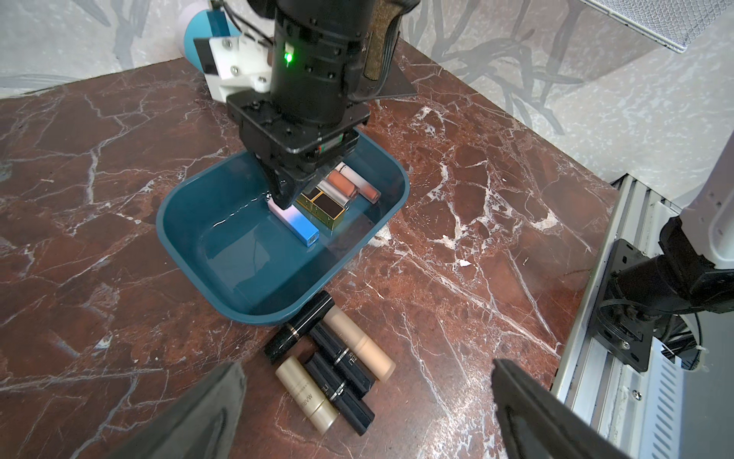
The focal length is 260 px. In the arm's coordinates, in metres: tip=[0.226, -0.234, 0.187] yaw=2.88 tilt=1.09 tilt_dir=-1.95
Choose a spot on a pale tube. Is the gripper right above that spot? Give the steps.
Pale tube: at (355, 338)
Going straight down, the gripper lands at: (327, 399)
Gap right in the picture ~ 0.024 m
Gap up in the picture ~ 0.049 m
Picture right, in the arm's axes = (cos(yaw), sin(yaw)) = (cos(2.88), sin(2.88)) = (-0.966, 0.259)
Picture up, in the arm's axes = (-sin(yaw), cos(yaw)) = (-0.259, -0.966)
Move = gap right * picture right + gap up * picture up = 0.024 * (-0.966, 0.259) + 0.049 * (-0.259, -0.966) = (-0.036, -0.041) m
New position = tip + move = (0.226, -0.234) + (-0.036, -0.041) = (0.190, -0.275) m
Length of the move = sqrt((-0.036)**2 + (-0.041)**2) = 0.055 m
Lined up (within 0.02 m)? 0.055 >= 0.02, so no
